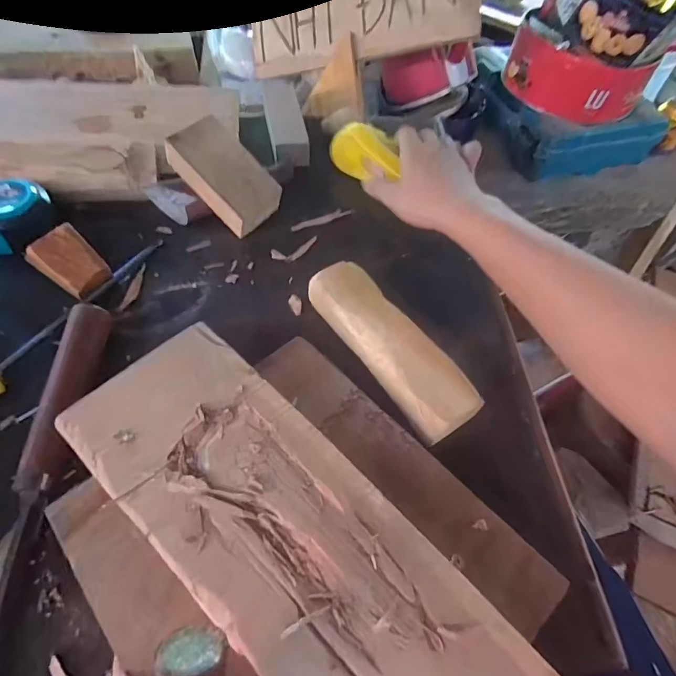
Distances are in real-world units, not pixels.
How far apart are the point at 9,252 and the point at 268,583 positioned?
0.387 m

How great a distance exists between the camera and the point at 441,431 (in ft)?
1.037

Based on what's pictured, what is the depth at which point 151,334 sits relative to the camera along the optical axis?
374 mm

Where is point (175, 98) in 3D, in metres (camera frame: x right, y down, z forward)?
(-0.200, -0.294, 0.518)

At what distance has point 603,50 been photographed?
644 mm

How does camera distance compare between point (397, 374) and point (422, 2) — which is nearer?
point (397, 374)

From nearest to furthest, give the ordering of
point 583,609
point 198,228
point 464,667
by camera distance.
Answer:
point 464,667
point 583,609
point 198,228

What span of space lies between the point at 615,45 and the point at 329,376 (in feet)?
2.291

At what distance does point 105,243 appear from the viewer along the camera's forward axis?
42.5cm

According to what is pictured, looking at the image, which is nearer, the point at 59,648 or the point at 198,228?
the point at 59,648

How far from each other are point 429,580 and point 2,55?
96.2 cm

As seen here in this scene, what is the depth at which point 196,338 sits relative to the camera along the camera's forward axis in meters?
0.324

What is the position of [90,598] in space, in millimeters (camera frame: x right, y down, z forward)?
(-149, 157, 255)

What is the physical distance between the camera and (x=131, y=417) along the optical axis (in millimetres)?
288

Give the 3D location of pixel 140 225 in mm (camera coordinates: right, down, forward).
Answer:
(-207, -118, 443)

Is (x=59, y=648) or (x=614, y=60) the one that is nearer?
(x=59, y=648)

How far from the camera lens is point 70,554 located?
26.6 centimetres

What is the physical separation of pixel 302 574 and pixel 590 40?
820 millimetres

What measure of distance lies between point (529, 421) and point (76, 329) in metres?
0.385

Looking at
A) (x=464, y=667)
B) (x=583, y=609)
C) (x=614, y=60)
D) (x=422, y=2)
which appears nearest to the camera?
(x=464, y=667)

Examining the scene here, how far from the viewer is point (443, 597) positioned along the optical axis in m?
0.242

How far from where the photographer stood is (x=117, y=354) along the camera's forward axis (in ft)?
1.186

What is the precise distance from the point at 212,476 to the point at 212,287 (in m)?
0.202
